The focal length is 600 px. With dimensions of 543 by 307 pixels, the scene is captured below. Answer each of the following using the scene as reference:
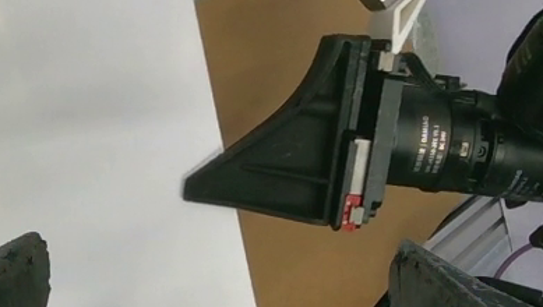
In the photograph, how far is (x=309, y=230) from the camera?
1.657 ft

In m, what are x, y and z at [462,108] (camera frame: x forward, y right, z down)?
(0.319, 0.099, -0.023)

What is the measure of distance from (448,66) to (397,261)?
665mm

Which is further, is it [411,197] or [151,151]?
[411,197]

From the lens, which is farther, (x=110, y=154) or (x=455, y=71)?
(x=455, y=71)

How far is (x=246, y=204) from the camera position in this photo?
1.085 ft

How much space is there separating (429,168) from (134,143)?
196 millimetres

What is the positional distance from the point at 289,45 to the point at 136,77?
0.160 m

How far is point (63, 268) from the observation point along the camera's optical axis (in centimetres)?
36.3

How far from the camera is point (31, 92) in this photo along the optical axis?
0.361 meters

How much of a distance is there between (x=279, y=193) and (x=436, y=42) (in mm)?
470

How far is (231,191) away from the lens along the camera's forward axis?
0.330 m

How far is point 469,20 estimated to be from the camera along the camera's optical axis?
28.90 inches

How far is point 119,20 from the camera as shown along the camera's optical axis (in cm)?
40.9

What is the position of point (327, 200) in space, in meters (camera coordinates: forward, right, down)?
(0.318, 0.029, 0.025)

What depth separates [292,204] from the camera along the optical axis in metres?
0.329

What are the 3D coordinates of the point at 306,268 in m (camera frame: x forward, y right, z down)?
(0.499, 0.028, 0.096)

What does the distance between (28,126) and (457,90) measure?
25.0 cm

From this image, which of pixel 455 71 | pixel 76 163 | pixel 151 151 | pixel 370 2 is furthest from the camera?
pixel 455 71

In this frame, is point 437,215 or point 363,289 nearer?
point 363,289

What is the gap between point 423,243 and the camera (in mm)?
651

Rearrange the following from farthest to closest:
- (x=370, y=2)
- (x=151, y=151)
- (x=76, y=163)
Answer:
(x=151, y=151) → (x=76, y=163) → (x=370, y=2)

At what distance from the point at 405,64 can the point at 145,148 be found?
0.184m
